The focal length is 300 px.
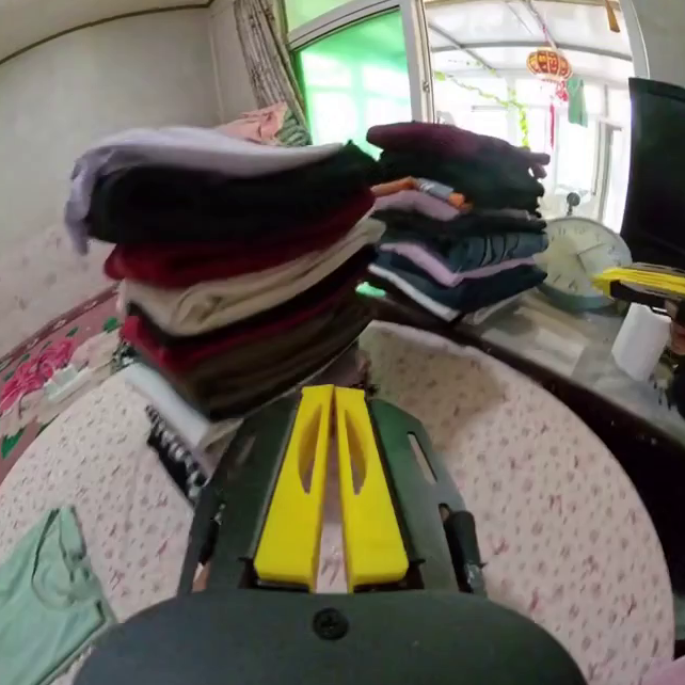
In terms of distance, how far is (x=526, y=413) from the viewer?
0.423m

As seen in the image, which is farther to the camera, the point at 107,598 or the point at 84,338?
the point at 84,338

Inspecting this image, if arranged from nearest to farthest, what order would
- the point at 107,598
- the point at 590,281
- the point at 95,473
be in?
the point at 107,598
the point at 95,473
the point at 590,281

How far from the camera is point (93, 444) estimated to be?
44.5cm

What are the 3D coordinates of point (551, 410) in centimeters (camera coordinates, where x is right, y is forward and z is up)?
(34.9, 42.3, -9.9)

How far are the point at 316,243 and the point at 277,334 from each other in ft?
0.339

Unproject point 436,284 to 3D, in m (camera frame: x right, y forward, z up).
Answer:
(0.178, 0.557, 0.114)

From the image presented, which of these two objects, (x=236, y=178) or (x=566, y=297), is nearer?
(x=236, y=178)

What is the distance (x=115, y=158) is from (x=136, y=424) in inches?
19.40

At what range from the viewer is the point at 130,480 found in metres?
0.373

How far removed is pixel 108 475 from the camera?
1.251 feet

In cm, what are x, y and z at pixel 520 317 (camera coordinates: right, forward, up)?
(39.7, 61.4, 6.8)

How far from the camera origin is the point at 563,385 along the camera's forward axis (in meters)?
0.444

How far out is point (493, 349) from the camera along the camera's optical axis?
21.37 inches

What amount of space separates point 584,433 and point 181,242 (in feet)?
1.900

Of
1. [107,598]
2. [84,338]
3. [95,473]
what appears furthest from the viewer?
[84,338]

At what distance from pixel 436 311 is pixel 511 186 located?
0.290 m

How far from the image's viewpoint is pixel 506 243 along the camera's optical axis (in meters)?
0.517

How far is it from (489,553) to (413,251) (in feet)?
1.722

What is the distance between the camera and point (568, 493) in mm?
299

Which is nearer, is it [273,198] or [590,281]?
[273,198]

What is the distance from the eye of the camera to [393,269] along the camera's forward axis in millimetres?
640

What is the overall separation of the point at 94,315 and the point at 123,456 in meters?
1.416
